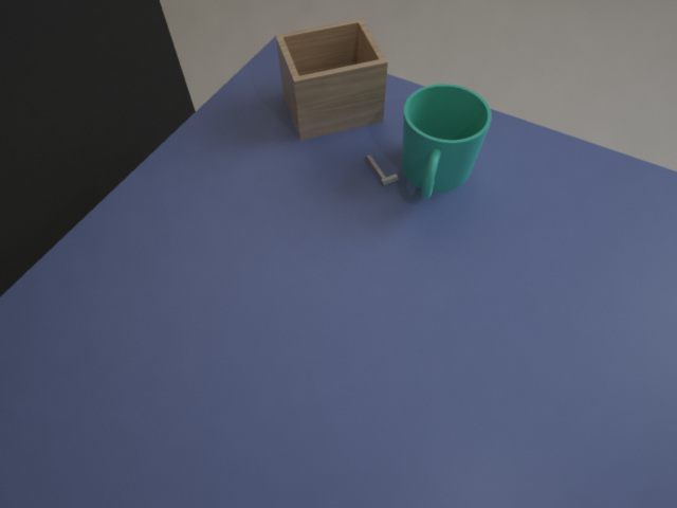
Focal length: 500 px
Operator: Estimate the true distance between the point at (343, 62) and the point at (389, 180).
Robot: 191 mm.
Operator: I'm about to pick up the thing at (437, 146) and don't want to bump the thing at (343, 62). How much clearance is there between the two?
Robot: 53 mm.
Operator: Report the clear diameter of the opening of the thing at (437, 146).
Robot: 85 mm.
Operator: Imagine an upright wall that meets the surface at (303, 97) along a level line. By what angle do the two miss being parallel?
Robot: 0 deg.
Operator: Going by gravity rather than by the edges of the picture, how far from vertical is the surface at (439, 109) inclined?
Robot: 4 deg.
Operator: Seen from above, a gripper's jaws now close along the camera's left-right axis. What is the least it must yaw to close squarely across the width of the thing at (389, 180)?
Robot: 24 deg.
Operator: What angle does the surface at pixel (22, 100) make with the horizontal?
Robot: 90 deg.
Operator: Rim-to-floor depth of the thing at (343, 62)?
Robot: 82 mm.
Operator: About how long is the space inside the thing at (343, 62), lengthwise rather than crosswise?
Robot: 96 mm.
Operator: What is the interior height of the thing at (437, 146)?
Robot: 82 mm.
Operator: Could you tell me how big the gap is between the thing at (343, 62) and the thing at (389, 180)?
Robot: 57 mm.
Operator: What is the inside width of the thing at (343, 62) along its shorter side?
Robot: 78 mm.
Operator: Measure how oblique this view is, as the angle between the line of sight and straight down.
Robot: 33 deg.
